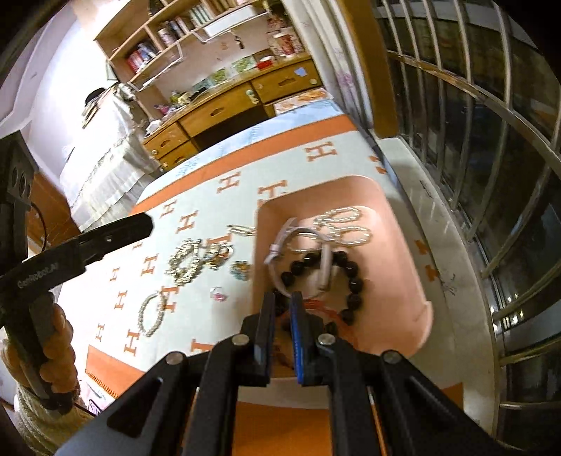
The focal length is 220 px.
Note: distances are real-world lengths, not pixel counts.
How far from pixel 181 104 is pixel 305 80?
954 millimetres

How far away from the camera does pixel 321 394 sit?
0.143 meters

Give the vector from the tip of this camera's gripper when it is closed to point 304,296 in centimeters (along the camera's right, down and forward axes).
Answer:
(2.0, 1.5, 6.8)

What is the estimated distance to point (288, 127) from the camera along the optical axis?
0.422 m

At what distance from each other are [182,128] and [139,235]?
1.262 metres

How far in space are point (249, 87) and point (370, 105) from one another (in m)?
0.604

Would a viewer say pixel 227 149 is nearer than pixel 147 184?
Yes

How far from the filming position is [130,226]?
121 millimetres

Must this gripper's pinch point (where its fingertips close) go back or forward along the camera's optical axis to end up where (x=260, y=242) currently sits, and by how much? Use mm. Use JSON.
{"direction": "forward", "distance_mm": 78}

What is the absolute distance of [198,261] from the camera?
0.289m

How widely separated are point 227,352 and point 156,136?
1.460m

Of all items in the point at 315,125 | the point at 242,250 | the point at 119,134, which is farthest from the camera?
the point at 119,134

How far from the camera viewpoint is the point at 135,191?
1.314 meters

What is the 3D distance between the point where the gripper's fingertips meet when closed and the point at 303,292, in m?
0.074

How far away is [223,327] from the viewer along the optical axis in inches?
8.50

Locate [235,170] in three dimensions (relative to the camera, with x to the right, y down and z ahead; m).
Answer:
(-0.090, -0.137, 0.395)

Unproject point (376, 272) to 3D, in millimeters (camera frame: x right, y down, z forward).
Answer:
(86, 29, 182)

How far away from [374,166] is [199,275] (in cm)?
28.0

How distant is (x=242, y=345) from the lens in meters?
0.075

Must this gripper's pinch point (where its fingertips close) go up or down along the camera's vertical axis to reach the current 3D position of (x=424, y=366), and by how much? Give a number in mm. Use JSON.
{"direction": "down", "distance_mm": 63}

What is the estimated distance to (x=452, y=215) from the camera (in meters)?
0.495

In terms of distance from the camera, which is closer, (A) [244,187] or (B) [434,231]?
(A) [244,187]

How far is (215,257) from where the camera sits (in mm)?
281

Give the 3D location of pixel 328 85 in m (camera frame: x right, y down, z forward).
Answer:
(0.234, -0.779, 0.848)

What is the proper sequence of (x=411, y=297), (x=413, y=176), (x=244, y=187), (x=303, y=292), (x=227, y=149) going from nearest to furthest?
(x=411, y=297), (x=303, y=292), (x=244, y=187), (x=227, y=149), (x=413, y=176)

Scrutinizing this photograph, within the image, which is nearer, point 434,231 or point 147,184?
point 434,231

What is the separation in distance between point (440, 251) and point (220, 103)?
46.90 inches
